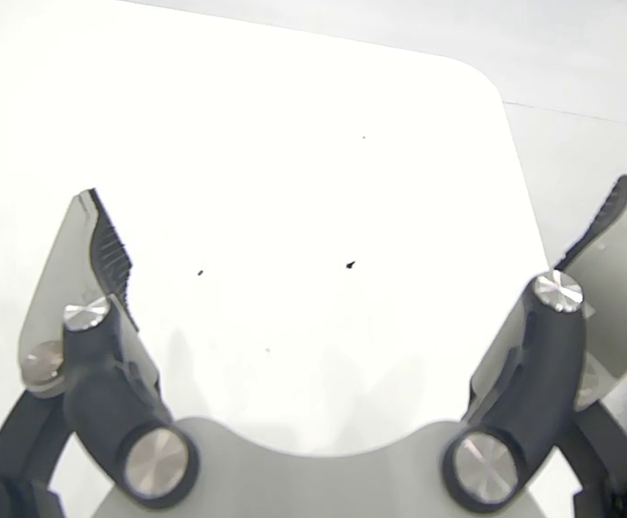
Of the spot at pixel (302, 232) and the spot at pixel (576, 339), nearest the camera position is the spot at pixel (576, 339).
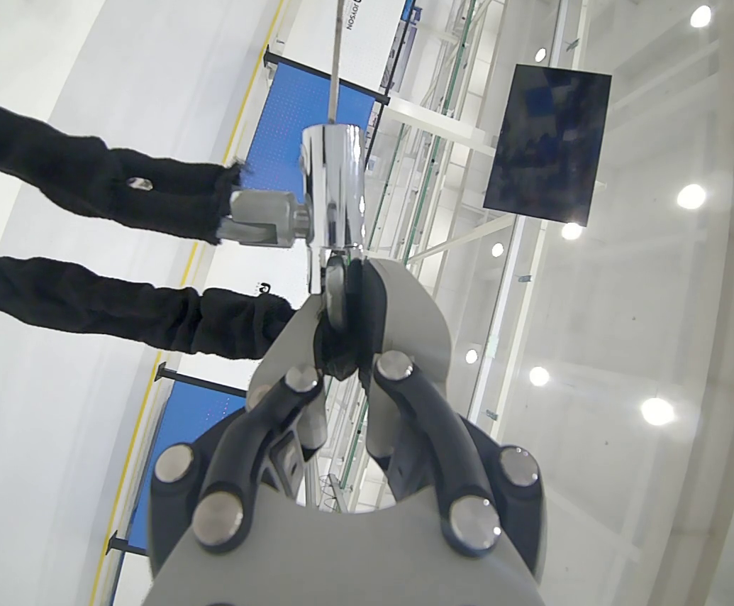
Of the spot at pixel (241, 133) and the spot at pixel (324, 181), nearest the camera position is the spot at pixel (324, 181).
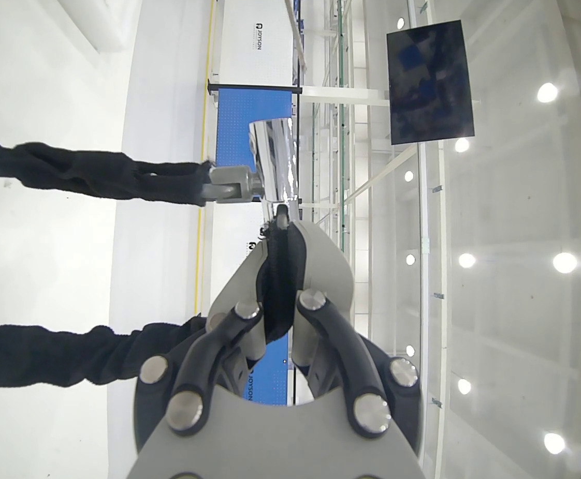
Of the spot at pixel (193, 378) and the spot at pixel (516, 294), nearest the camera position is the spot at pixel (193, 378).
